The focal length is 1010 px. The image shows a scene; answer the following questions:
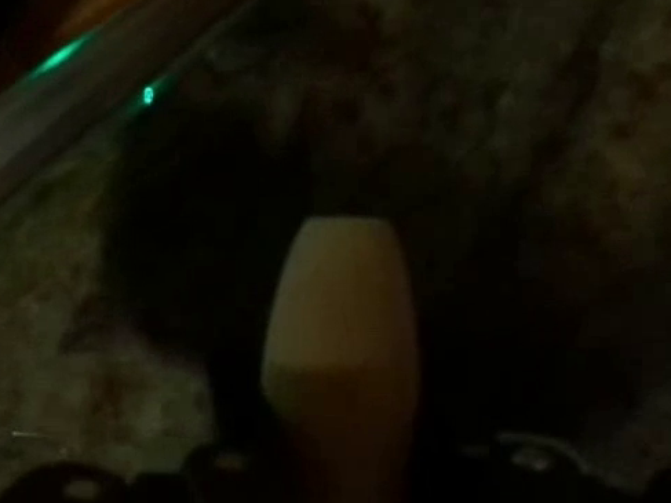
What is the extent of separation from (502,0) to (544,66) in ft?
0.044

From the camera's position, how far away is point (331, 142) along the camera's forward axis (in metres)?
0.182

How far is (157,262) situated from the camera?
0.582ft

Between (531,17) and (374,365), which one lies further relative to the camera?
(531,17)

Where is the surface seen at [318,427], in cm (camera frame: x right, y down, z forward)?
(-0.3, 2.5, 14.6)

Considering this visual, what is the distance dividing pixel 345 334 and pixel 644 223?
0.070m

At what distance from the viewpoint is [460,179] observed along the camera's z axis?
186 mm

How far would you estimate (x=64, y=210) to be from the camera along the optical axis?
0.576 feet

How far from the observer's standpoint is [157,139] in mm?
178

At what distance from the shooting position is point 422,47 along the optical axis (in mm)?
184

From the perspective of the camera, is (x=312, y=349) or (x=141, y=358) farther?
(x=141, y=358)

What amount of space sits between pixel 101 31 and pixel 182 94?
5.7cm

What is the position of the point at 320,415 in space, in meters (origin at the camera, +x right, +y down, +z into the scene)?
(-0.002, 0.024, 0.146)

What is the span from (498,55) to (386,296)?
5.6 centimetres

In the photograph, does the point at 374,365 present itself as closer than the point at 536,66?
Yes

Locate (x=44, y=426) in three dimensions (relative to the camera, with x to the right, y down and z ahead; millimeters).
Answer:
(-52, 32, 175)

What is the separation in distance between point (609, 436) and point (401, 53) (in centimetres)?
7.8

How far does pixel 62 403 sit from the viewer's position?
0.576 ft

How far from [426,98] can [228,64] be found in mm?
35

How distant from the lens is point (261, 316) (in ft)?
0.595

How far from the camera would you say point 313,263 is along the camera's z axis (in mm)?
153
